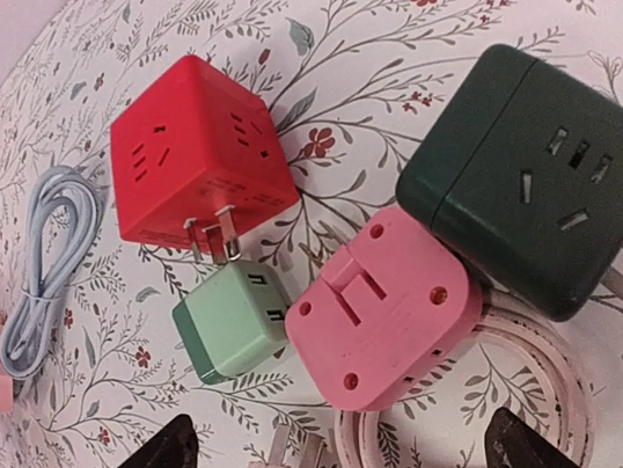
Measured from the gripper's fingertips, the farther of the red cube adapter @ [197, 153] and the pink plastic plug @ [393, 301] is the red cube adapter.
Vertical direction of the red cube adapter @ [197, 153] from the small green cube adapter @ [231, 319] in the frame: up
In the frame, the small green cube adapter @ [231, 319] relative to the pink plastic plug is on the left.
